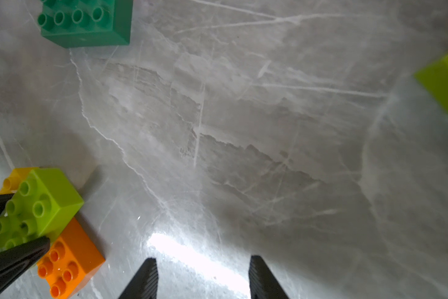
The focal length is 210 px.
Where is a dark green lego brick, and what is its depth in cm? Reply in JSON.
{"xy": [86, 17], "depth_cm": 13.9}
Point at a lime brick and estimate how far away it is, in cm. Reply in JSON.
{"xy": [47, 201], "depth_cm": 12.4}
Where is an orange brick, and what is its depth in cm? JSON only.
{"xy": [73, 259], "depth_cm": 14.3}
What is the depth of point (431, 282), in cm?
10.3
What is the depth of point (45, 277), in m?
0.145
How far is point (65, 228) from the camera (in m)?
0.151
